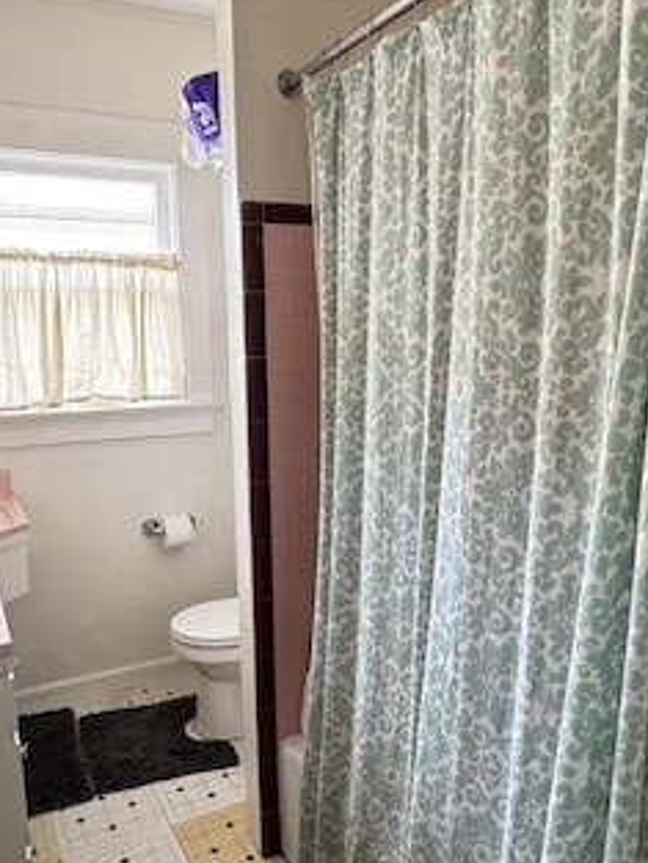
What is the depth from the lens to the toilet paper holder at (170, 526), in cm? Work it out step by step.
Opposite edges: (141, 531), (196, 523)
Physical size across the view ≈ 21.2 cm
Size in pixels = √((196 - 141)² + (531 - 523)²) = 56 px
Focal length ≈ 720 px
Distance = focal length × physical size / size in pixels = 720 × 21.2 / 56 = 272.6 cm
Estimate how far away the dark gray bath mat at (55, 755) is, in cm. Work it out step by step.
Opposite edges: (43, 711), (62, 810)
Physical size across the view ≈ 32.3 cm
Size in pixels = √((62 - 43)² + (810 - 711)²) = 101 px
Distance = focal length × physical size / size in pixels = 720 × 32.3 / 101 = 230.3 cm
